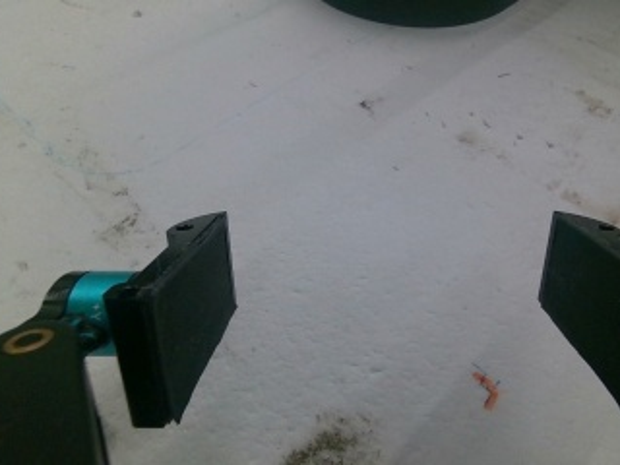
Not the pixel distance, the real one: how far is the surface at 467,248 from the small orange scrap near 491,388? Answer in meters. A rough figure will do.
0.05 meters
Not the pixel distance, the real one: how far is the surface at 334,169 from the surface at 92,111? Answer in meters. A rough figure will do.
0.12 meters
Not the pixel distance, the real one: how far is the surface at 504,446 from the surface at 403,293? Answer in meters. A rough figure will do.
0.06 meters
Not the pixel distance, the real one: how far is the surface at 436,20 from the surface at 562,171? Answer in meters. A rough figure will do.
0.13 meters
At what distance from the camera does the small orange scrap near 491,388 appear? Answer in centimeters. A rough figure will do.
12 centimeters
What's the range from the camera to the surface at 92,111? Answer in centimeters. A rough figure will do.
21 centimeters
